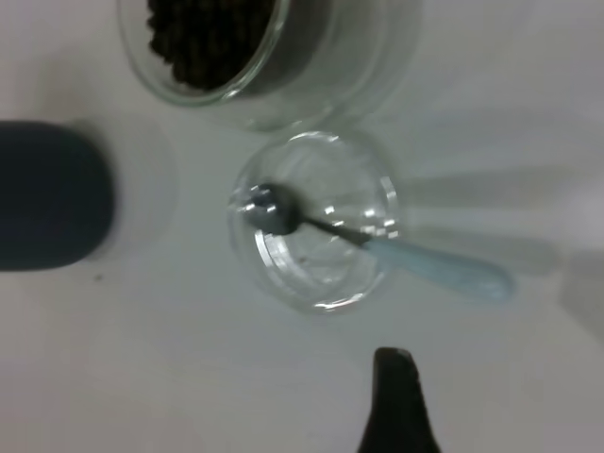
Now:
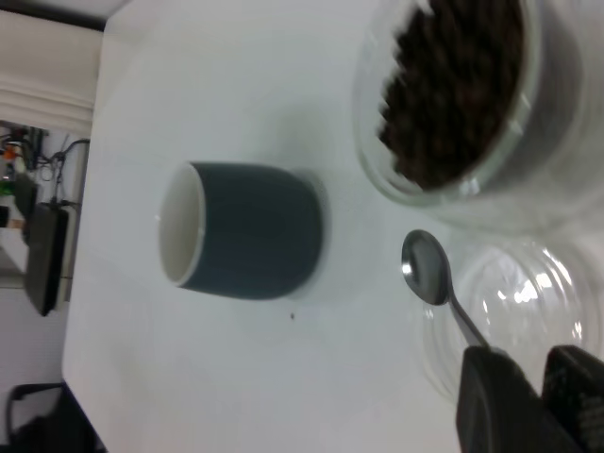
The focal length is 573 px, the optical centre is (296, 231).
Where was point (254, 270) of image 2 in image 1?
[44, 231]
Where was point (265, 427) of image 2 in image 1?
[91, 400]
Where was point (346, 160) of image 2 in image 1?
[124, 102]
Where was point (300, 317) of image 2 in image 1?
[107, 277]
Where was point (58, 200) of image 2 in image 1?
out of view
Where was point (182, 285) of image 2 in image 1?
out of view
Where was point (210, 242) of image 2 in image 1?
out of view
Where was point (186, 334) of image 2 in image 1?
out of view
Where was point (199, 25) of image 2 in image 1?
out of view
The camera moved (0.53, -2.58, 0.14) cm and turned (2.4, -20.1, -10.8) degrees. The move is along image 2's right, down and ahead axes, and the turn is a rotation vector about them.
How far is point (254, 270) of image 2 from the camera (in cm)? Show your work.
Same point in image 1: (44, 231)
Lens distortion: small
Corrected for the turn = (44, 231) rotated by (-2.4, 20.1, 10.8) degrees = (260, 229)
Parallax in y = 229 - 270 = -41 px
Pixels from centre = 229 - 231 = -2 px
Depth = (focal length · move down - pixels from centre · move ahead) / parallax = (573 · (-2.58) - (-2) · 0.14) / (-41) = (-1478.34 - (-0.28)) / (-41) = -1478.06 / (-41) = 36.1 cm
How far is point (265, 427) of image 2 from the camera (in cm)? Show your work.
Same point in image 1: (91, 400)
Lens distortion: small
Corrected for the turn = (91, 400) rotated by (-2.4, 20.1, 10.8) degrees = (270, 393)
Parallax in y = 393 - 427 = -34 px
Pixels from centre = 393 - 231 = 162 px
Depth = (focal length · move down - pixels from centre · move ahead) / parallax = (573 · (-2.58) - 162 · 0.14) / (-34) = (-1478.34 - 22.68) / (-34) = -1501.02 / (-34) = 44.1 cm
